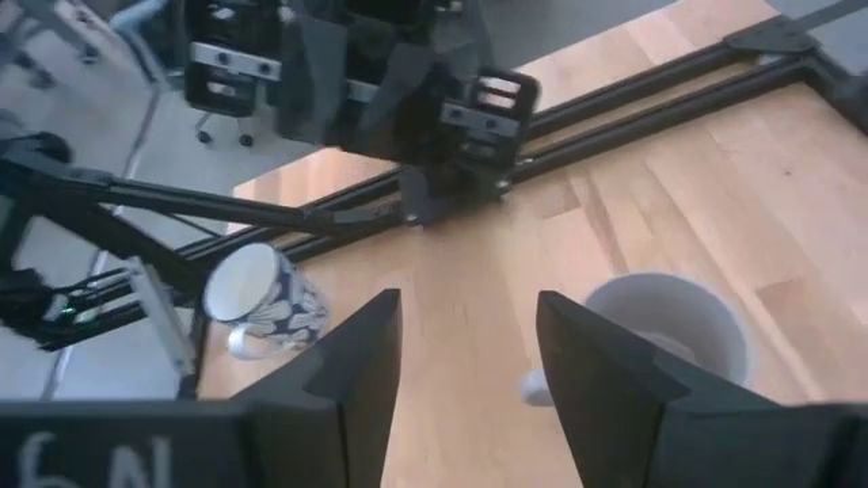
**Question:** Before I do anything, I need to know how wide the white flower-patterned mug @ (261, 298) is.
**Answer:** 3.3 inches

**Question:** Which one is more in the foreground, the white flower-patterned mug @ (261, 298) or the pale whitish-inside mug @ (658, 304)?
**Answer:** the pale whitish-inside mug

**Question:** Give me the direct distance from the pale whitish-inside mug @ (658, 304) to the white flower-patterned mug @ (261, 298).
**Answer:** 12.9 inches

